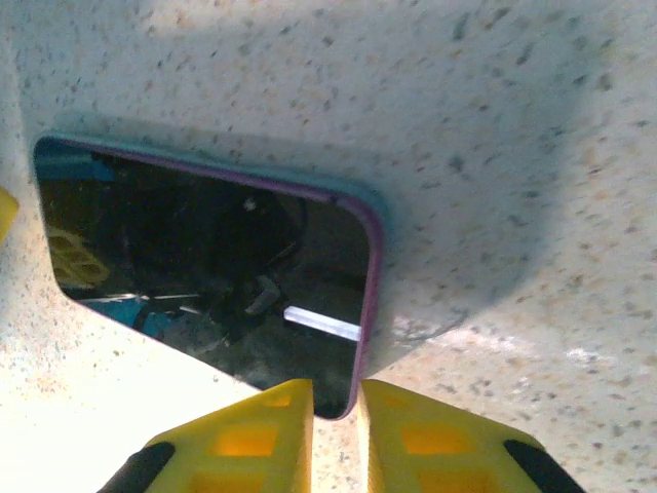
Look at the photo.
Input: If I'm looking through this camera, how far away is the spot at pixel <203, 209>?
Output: 13.2 cm
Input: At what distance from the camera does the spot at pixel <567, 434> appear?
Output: 11.2 cm
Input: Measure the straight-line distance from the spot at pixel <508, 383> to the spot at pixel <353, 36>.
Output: 10.6 cm
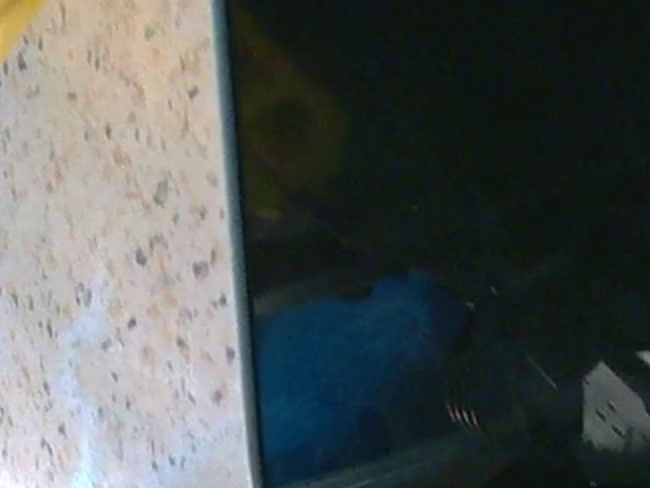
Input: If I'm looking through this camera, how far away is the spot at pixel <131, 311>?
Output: 12.3 cm
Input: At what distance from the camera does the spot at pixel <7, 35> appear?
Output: 11.0 cm
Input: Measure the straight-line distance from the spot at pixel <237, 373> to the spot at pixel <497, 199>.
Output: 4.7 cm
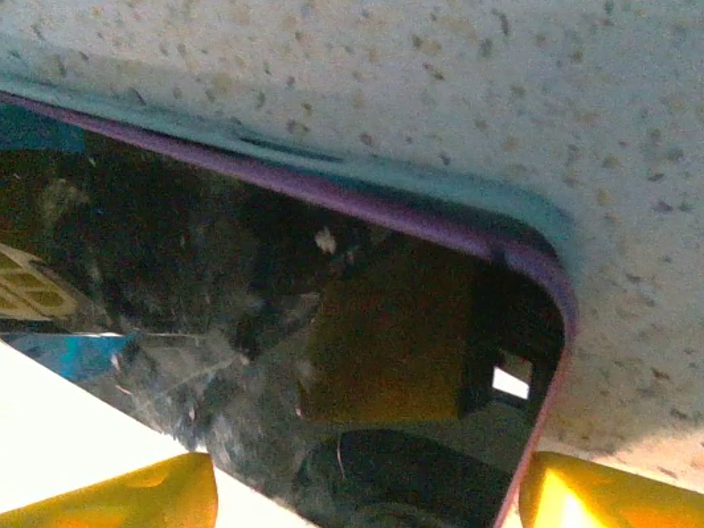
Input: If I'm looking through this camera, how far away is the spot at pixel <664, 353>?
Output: 8.5 cm
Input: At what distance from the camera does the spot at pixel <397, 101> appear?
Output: 8.9 cm
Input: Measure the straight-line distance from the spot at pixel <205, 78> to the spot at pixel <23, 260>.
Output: 7.0 cm
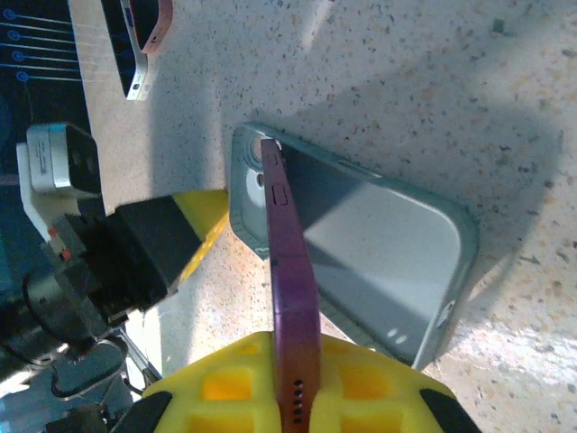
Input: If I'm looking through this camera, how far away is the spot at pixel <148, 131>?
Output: 37.8 cm
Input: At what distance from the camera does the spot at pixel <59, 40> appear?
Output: 69.0 cm
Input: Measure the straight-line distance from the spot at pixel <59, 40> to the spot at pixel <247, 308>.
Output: 73.9 cm
